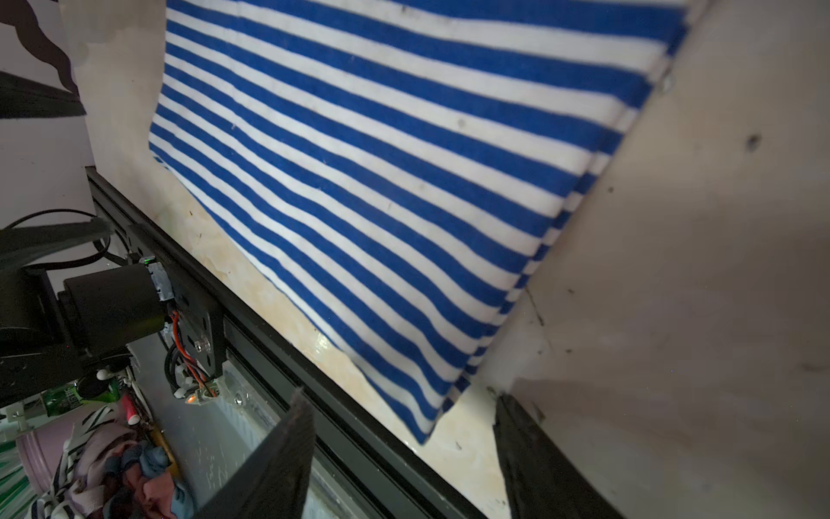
Query: To point directly at the striped cloth located at (393,143), which way does the arm need to shift in the wrist camera view, upward or downward?
Result: Up.
Query: From the fingertips, how far forward (along the gripper axis) is the striped cloth located at (393,143)? A rough figure will do.
Result: Approx. 4cm.
